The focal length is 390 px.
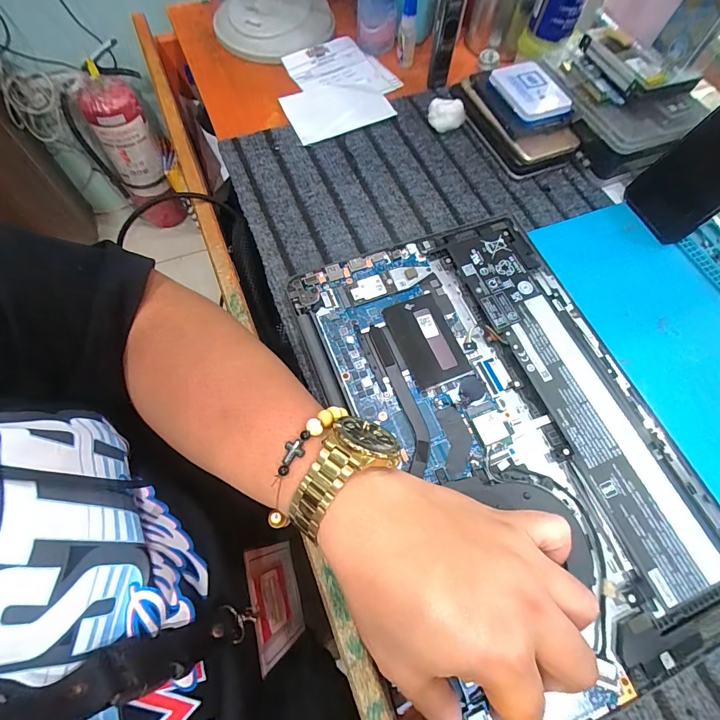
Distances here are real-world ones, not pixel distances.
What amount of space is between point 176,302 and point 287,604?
0.321 m

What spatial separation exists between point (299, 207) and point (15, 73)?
1.113 m

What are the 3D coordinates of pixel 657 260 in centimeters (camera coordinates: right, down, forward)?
(29.1, -9.8, 37.4)

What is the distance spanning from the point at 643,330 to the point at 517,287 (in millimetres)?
122

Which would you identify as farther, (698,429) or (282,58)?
(282,58)

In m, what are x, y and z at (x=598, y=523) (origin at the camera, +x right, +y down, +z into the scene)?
(0.167, 0.115, 0.268)

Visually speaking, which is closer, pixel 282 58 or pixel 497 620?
pixel 497 620

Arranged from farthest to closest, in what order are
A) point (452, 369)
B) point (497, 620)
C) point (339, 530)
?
point (452, 369)
point (339, 530)
point (497, 620)

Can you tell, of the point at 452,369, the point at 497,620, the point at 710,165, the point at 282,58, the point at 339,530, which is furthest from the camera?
the point at 282,58

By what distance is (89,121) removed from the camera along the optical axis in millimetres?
1036

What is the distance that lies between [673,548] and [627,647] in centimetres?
7.1

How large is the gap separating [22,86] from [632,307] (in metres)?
1.429

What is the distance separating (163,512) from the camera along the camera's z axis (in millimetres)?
307

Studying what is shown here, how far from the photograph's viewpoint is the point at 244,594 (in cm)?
32.8

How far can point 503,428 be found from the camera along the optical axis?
0.951 ft

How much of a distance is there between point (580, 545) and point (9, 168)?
1.393 metres

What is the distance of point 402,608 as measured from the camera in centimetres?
17.3

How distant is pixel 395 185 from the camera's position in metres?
0.408

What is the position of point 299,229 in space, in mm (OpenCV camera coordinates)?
(-60, -129, 384)

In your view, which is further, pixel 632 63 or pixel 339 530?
pixel 632 63

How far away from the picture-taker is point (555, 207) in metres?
0.403

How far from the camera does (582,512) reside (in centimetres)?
26.9

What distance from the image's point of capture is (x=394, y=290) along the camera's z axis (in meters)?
0.337
